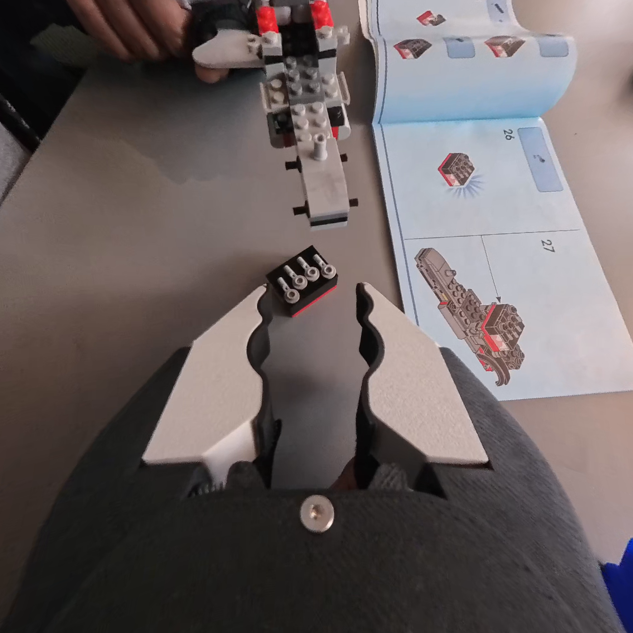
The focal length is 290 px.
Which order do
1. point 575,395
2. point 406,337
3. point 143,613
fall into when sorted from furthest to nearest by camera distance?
point 575,395, point 406,337, point 143,613

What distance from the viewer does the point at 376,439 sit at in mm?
72

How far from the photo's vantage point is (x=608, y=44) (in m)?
0.24

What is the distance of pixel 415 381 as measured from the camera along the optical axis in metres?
0.08

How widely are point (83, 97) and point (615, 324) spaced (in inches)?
15.33

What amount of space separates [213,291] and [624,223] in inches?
10.51

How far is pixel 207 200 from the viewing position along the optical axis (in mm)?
190

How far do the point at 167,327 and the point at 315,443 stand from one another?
0.339 ft

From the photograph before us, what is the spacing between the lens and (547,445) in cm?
14.6

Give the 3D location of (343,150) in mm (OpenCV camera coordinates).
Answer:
(20, -118, 204)

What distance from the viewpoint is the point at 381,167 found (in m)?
0.20

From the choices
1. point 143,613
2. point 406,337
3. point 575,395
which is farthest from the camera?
point 575,395

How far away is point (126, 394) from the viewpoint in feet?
0.50

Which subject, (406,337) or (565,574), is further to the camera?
(406,337)

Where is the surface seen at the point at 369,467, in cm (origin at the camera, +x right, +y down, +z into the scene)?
(2.6, 7.4, 14.2)

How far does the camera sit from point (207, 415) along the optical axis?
7.1 cm

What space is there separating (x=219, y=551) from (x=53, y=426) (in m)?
0.16

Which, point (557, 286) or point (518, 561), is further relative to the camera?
point (557, 286)

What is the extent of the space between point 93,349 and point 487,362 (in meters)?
0.22

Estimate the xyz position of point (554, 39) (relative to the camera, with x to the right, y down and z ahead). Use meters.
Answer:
(0.156, -0.181, 0.186)

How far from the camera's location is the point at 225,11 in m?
0.18

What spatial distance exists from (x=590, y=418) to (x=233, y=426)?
18.5cm
